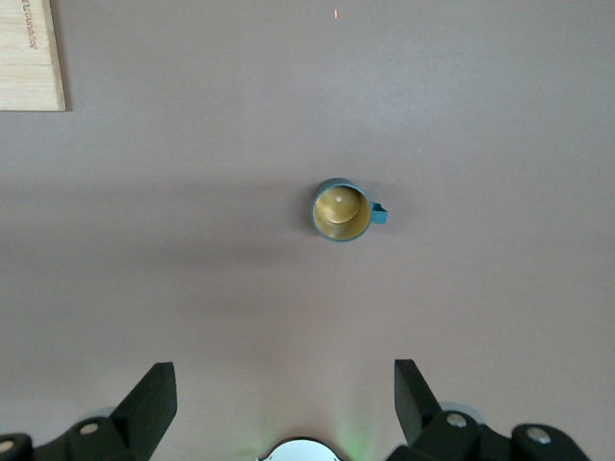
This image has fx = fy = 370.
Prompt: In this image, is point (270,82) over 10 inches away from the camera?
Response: yes

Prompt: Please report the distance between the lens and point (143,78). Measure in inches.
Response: Roughly 22.0 inches from the viewpoint.

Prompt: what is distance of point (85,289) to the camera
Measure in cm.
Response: Around 64.9 centimetres.

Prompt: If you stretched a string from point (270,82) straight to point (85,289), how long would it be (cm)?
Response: Close to 47.8 centimetres.

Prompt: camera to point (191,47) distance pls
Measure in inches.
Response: Depth: 21.5 inches.

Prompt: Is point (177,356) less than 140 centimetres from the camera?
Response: yes

